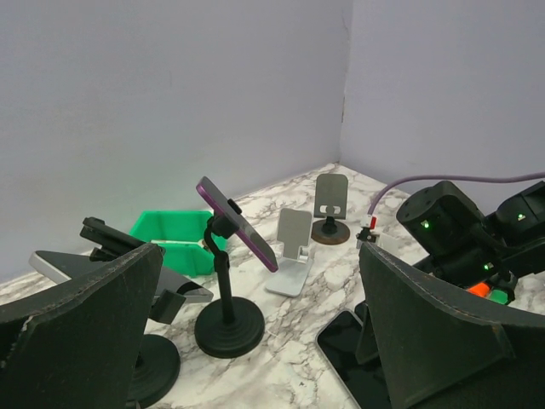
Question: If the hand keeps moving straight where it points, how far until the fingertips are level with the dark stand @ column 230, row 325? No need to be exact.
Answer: approximately 11 centimeters

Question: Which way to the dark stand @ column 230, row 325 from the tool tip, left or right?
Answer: left

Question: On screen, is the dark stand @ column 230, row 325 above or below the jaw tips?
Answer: below

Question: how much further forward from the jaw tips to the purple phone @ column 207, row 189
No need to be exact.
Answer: approximately 19 centimeters

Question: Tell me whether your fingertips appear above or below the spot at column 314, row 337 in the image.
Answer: above

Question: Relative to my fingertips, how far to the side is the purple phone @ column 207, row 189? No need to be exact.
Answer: 7 centimeters to the left

